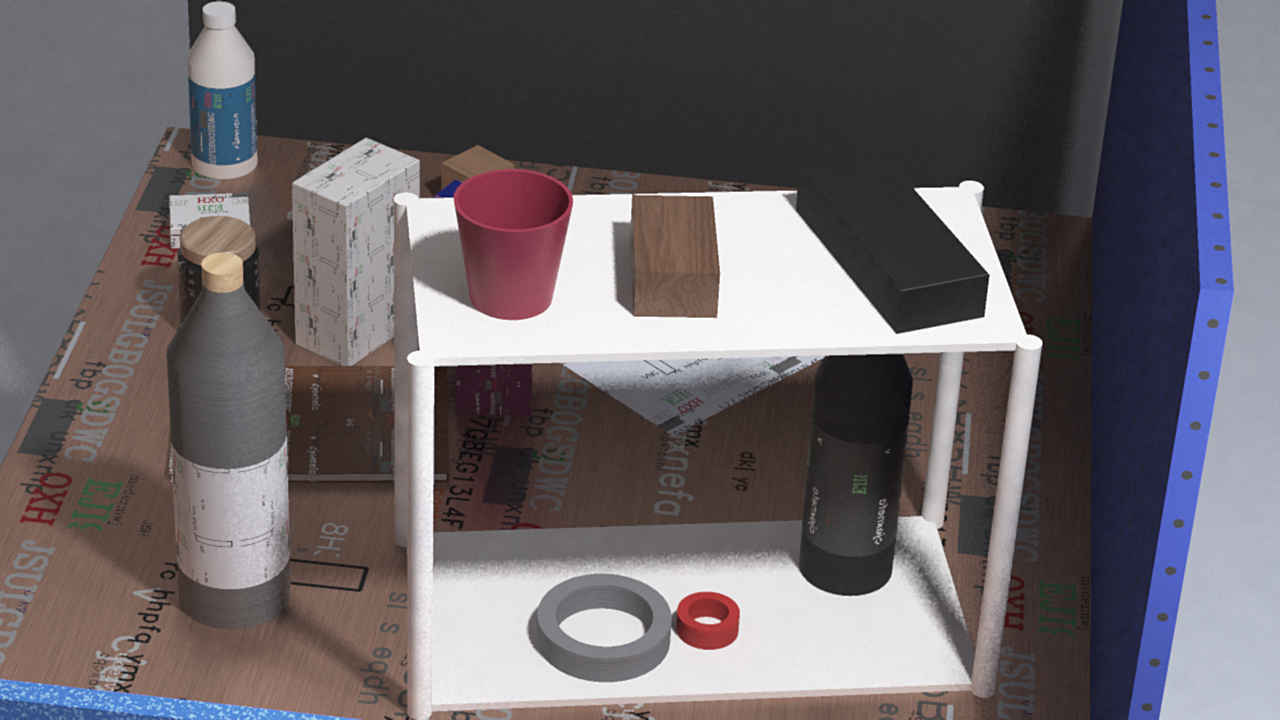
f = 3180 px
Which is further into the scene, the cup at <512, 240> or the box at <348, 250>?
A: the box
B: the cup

A

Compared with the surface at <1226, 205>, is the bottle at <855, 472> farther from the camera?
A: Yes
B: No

A

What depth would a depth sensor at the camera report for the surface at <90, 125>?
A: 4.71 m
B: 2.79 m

A

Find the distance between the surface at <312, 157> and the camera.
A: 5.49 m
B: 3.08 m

B

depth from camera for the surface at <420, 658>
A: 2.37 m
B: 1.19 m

A

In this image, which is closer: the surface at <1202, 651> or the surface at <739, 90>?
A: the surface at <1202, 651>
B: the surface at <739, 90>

B

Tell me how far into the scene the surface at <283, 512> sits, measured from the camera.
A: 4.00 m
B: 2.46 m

B

